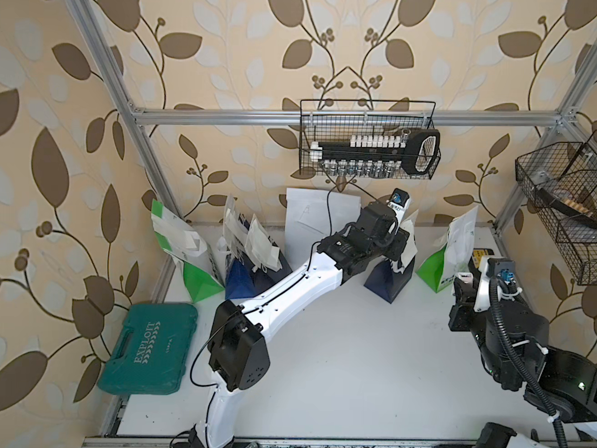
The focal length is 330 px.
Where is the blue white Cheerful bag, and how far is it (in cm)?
(235, 224), 94.7 cm
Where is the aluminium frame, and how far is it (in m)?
(569, 119), 0.898 m
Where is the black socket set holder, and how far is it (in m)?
(414, 150), 0.848 m
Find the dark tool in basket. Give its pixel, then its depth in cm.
(564, 200), 76.1 cm
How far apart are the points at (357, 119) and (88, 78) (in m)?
0.670
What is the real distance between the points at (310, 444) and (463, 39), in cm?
102.1
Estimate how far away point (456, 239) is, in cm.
92.9
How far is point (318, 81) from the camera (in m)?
0.877
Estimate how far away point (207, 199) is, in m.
1.188
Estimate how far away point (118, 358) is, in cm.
88.2
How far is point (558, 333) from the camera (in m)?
0.973
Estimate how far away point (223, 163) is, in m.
1.077
